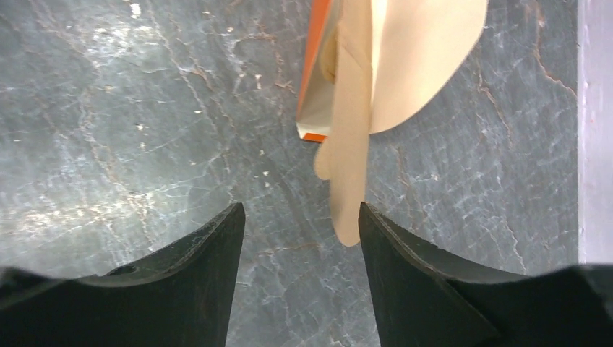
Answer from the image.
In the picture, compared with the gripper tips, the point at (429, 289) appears lower.
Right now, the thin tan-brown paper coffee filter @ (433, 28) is 11 centimeters from the gripper tips.
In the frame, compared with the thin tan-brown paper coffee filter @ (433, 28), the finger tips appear lower.
